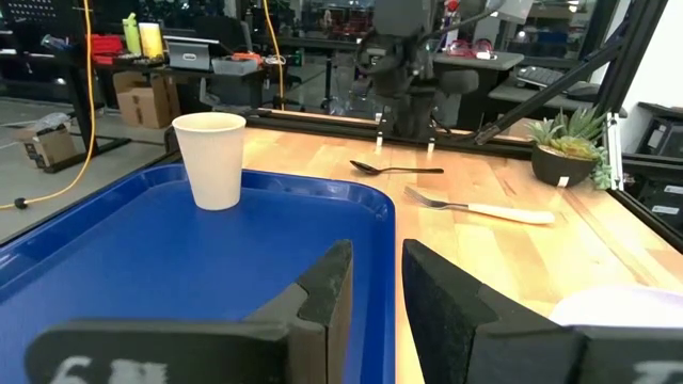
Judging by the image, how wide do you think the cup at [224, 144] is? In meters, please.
0.067 m.
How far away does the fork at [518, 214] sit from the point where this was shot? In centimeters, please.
50.2 cm.
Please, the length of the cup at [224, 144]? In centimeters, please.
12.8 cm.
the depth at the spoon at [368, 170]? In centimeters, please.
60.4 cm.
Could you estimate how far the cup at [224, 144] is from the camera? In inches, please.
16.2 in.
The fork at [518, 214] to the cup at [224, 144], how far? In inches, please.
16.4 in.
